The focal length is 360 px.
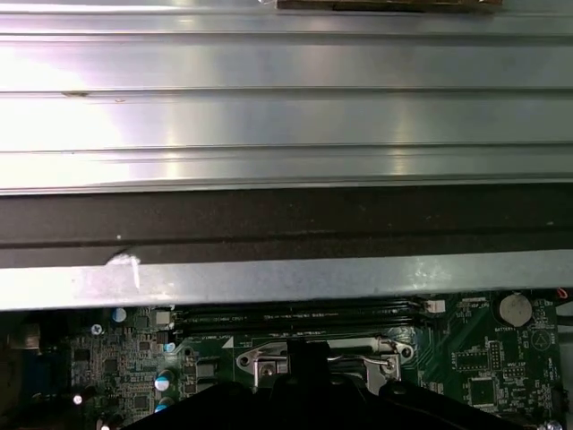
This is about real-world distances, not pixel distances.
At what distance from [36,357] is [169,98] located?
0.173 meters

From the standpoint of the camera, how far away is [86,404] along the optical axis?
194 mm

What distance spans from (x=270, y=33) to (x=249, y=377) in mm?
222

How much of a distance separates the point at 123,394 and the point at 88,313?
0.049m

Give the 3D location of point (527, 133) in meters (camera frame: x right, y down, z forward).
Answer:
(0.174, -0.063, 0.253)

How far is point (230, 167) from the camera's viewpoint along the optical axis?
24.6 centimetres

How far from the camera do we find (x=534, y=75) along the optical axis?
9.95 inches

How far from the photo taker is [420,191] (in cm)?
6.1

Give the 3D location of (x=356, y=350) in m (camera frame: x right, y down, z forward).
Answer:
(0.040, 0.075, 0.202)

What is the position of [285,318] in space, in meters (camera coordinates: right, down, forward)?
(-0.001, 0.056, 0.203)

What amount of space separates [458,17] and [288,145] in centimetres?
15.4

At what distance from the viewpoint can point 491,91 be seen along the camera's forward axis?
252 millimetres

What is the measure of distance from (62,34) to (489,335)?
1.094 ft

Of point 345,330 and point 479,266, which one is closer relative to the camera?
point 479,266

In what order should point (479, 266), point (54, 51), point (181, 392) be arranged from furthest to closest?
1. point (54, 51)
2. point (181, 392)
3. point (479, 266)

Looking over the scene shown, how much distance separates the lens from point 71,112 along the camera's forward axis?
23.4 centimetres

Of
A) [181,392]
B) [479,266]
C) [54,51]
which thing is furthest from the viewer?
[54,51]

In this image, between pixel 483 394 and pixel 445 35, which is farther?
pixel 445 35

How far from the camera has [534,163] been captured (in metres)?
0.255

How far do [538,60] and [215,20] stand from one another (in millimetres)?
232

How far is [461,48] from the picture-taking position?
0.251 meters

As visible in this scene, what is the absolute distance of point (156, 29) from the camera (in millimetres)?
237

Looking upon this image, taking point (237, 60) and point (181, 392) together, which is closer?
point (181, 392)
